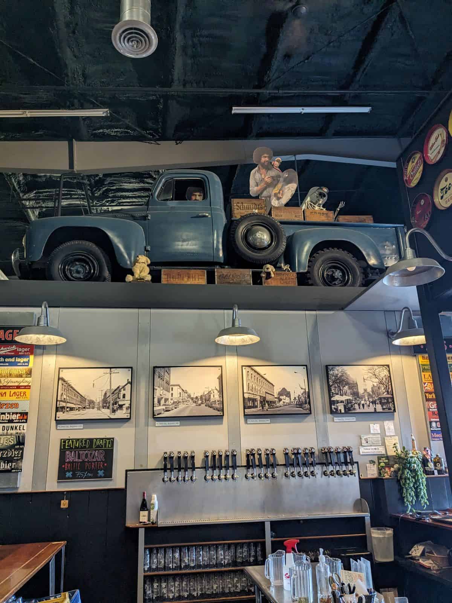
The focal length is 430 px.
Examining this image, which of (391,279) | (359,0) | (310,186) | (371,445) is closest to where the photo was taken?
(391,279)

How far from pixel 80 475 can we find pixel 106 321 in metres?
1.77

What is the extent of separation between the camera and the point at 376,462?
528 centimetres

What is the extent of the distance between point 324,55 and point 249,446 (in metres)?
4.73

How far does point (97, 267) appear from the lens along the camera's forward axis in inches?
202

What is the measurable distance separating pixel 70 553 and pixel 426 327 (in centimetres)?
420

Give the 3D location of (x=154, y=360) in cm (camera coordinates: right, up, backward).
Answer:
(-87, -71, -529)

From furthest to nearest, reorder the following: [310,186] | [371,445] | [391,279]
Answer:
[310,186] → [371,445] → [391,279]

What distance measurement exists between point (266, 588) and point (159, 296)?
316 cm

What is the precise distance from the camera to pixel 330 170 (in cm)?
744

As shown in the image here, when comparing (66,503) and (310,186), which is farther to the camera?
(310,186)

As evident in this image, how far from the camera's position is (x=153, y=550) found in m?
4.52

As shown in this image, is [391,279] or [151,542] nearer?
[391,279]

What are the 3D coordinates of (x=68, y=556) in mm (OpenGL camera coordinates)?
(-1633, -2645, -4504)

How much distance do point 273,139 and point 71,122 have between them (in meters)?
3.00

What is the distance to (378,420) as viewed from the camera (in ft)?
18.0

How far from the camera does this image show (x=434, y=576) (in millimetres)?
4090

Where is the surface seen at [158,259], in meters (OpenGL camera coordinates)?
(-0.82, 0.50, -5.25)

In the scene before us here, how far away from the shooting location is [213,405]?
519cm

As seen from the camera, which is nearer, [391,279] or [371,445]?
[391,279]

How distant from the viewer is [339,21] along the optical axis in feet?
15.6

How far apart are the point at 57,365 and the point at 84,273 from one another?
1.13 m

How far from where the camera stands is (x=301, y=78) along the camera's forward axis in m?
5.52
